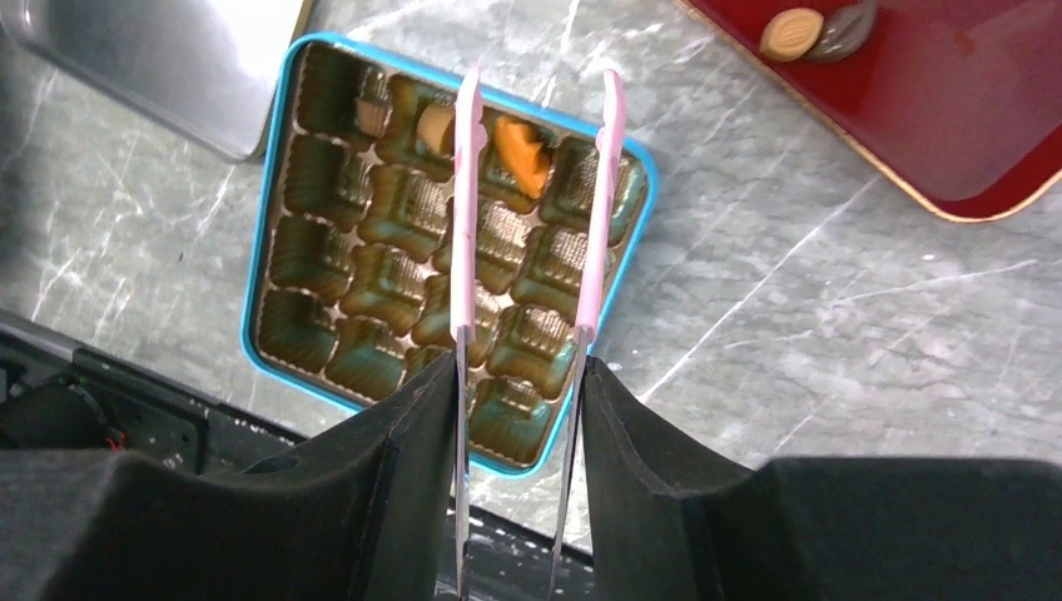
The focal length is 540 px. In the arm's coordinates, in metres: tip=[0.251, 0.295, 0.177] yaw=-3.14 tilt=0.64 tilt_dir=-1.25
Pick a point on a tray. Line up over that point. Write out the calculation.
Tray: at (978, 164)
Where the gripper would land: (600, 255)
Offset right in the image: about 0.179 m
Offset up in the image: about 0.051 m
Image right, in the arm's axes = (cos(yaw), sin(yaw)) = (cos(-3.14), sin(-3.14)) = (-1.000, -0.002)
Image up, in the arm's axes = (-sin(yaw), cos(yaw)) = (0.002, -1.000)
Move = offset right * image right + offset up * image up = 0.179 * (-1.000, -0.002) + 0.051 * (0.002, -1.000) = (-0.179, -0.051) m
Goal = tip + move = (0.251, 0.295) + (-0.179, -0.051) = (0.072, 0.244) m
Distance to move = sqrt((-0.179)^2 + (-0.051)^2) = 0.186 m
Lined up before moving (within 0.02 m)? 0.186 >= 0.02, so no
